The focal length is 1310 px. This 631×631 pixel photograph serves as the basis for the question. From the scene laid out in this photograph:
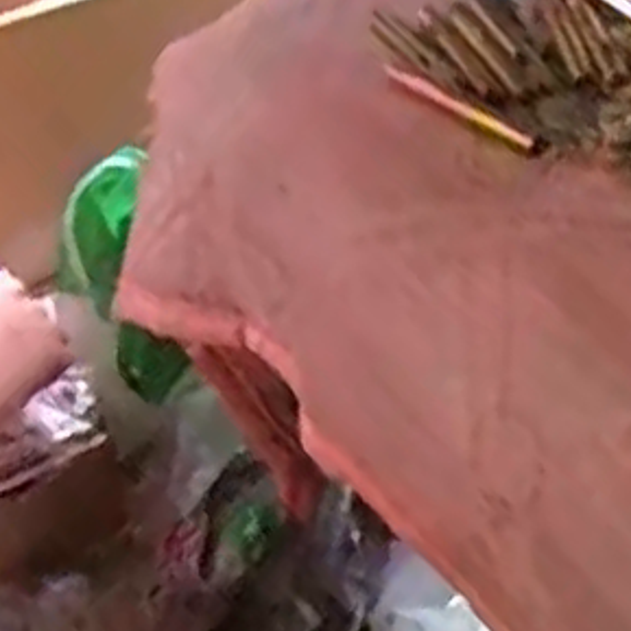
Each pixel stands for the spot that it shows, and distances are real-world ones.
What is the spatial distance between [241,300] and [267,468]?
21.1 centimetres

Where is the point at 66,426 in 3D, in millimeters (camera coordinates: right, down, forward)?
(-153, 69, 808)

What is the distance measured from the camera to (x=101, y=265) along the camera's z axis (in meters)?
0.873

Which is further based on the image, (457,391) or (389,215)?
(389,215)

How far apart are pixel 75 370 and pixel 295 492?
0.168 m

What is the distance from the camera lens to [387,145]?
59.1 cm

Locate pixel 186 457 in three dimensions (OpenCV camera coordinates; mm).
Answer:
(-80, 88, 809)

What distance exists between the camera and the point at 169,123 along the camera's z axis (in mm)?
706

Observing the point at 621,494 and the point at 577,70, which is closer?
the point at 621,494

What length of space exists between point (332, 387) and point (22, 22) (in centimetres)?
42.3

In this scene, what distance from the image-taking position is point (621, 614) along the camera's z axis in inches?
17.65

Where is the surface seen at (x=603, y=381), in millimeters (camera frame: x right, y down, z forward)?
(103, 23, 471)

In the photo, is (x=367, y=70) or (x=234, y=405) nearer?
(x=367, y=70)

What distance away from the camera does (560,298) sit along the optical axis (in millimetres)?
499

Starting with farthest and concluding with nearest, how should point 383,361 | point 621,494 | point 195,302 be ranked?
point 195,302, point 383,361, point 621,494

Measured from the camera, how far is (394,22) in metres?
0.642

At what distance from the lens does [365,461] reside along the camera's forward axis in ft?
1.918

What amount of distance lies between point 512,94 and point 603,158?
0.060 m

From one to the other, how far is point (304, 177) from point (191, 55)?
5.63 inches

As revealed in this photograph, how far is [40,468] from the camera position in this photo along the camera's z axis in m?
0.807

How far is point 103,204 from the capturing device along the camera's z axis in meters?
0.871

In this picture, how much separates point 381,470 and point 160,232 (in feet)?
0.719

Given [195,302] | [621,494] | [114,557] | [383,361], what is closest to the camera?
[621,494]
